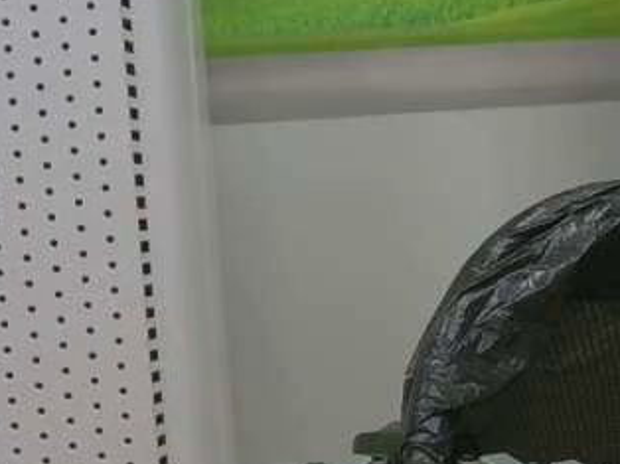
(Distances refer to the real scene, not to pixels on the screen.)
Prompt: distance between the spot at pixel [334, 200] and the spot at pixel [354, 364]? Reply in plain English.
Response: Estimated: 218 mm.

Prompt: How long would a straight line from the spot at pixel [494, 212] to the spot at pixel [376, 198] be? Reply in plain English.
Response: Looks like 159 mm.

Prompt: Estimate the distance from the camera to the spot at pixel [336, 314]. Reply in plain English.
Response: Somewhere near 1024 mm.

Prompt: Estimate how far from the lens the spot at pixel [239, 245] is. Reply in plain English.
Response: Roughly 1019 mm.

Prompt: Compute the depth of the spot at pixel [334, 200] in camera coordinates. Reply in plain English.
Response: Roughly 1022 mm from the viewpoint.

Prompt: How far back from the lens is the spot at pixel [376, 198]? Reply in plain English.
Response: It's 1023 mm away.

